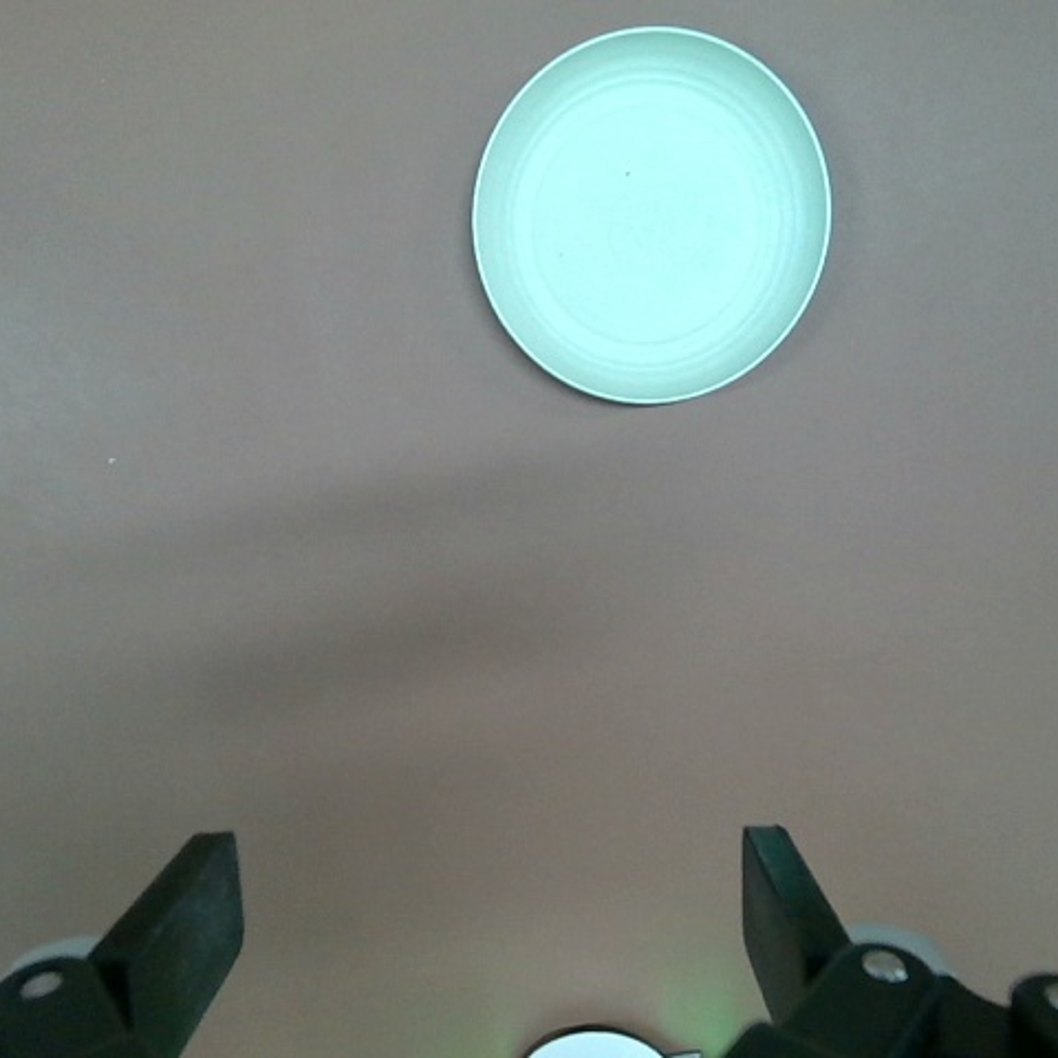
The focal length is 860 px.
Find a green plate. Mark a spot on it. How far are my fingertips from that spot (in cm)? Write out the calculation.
Where the fingertips would meet: pixel (491, 843), depth ≈ 16.4 cm
Green plate: pixel (649, 214), depth ≈ 55.0 cm
Ahead = object depth - fingertip depth = 55.0 - 16.4 = 38.6 cm
Right of the fingertips ≈ 7.6 cm
Down from the fingertips ≈ -26.5 cm
Distance = sqrt(ahead^2 + right^2 + down^2) = sqrt(38.6^2 + 7.6^2 + (-26.5)^2) = 47.4 cm
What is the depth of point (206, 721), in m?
0.633
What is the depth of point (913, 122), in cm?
53.8
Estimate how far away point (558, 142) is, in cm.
54.0
